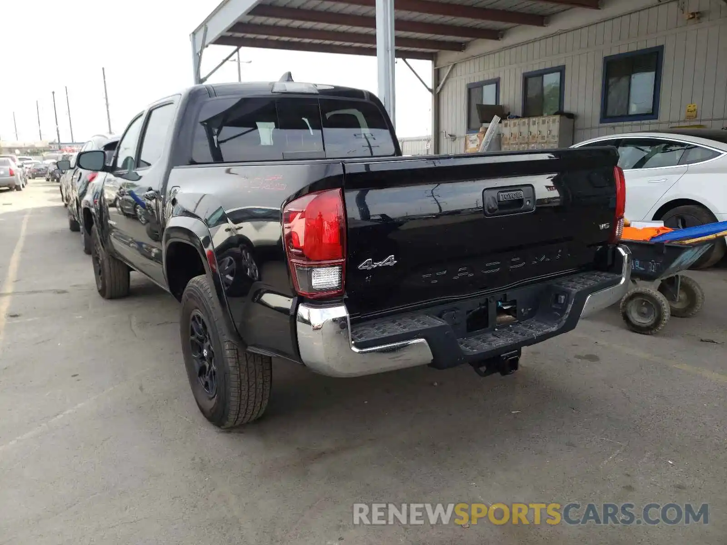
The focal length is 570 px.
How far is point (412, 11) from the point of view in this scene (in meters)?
11.8

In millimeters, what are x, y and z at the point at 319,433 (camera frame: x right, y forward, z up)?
(-259, 3314, -944)

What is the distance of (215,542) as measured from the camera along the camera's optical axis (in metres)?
2.41

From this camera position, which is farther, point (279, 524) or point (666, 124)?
point (666, 124)

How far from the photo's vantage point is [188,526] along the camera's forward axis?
2.52m

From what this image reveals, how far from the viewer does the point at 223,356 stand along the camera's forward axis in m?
3.01

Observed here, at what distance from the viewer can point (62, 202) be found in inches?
785

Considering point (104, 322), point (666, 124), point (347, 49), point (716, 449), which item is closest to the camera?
point (716, 449)

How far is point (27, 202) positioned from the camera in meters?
20.3

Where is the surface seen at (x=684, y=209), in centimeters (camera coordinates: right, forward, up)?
(396, 701, 78)

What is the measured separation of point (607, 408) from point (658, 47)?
32.7ft

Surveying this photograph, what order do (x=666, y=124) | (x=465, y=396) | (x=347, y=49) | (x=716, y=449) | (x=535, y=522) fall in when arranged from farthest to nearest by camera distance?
(x=347, y=49) → (x=666, y=124) → (x=465, y=396) → (x=716, y=449) → (x=535, y=522)

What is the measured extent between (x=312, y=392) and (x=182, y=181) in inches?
63.6

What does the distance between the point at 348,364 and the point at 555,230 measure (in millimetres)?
1471

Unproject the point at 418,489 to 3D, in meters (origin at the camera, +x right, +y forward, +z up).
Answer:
(0.26, 2.75, -1.05)

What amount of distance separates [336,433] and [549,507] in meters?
1.25

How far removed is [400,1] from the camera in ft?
37.9

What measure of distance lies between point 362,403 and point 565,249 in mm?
1592

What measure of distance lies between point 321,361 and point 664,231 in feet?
13.5

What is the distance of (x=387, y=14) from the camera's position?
7.46 meters

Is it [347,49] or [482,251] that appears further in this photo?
[347,49]

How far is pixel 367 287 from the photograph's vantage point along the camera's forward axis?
253cm

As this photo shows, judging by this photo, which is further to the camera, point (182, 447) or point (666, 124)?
point (666, 124)
